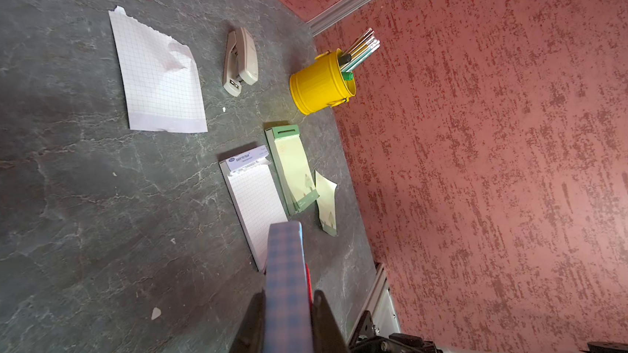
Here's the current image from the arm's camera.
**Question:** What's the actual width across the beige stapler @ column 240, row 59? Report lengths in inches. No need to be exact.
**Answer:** 2

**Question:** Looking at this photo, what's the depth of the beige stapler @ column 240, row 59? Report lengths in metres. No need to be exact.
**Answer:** 0.36

